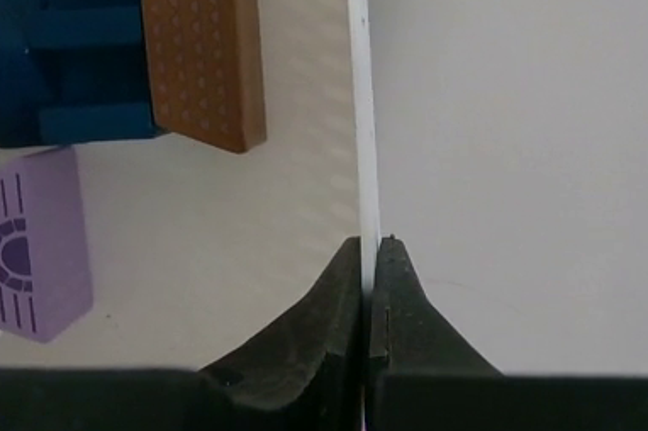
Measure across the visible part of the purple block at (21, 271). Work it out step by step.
Physical size: about 5.6 cm
Edge pixels: (6, 163), (31, 338)
Size in the image = sqrt((31 - 6)^2 + (338 - 163)^2) = 177 px
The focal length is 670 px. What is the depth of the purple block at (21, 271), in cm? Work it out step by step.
Distance from the camera = focal length * physical size / size in the image = 670 * 5.6 / 177 = 21.2 cm
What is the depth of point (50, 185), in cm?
21.3
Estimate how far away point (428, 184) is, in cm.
46.6
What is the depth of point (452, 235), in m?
0.456
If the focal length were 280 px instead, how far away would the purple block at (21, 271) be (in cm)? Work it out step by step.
Distance from the camera = focal length * physical size / size in the image = 280 * 5.6 / 177 = 8.9 cm
